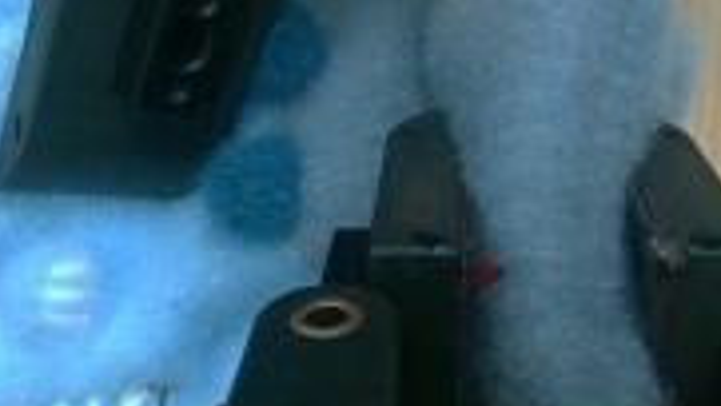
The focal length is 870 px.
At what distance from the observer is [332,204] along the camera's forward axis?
0.095 m

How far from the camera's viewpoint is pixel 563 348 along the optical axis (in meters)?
0.074

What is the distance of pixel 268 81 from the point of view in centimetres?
9.8

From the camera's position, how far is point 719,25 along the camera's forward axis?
0.728 feet

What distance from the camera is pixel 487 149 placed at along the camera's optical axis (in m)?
0.086

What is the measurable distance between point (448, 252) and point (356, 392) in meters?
0.016

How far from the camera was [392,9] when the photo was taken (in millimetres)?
102

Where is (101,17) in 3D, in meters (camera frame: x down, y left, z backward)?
(-0.019, 0.026, -0.091)

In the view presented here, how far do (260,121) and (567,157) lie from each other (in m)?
0.035

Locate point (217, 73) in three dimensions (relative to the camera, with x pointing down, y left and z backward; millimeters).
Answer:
(-15, 16, -99)

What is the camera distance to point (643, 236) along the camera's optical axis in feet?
0.250

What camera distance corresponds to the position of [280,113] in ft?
0.320

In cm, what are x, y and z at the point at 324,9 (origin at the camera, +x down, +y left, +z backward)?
(-2.2, 0.4, -10.0)

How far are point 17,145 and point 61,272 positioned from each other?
0.022 metres

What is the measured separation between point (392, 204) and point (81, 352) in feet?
0.180

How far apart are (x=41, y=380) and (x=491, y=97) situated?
0.069 metres

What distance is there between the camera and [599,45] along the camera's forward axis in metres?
0.087
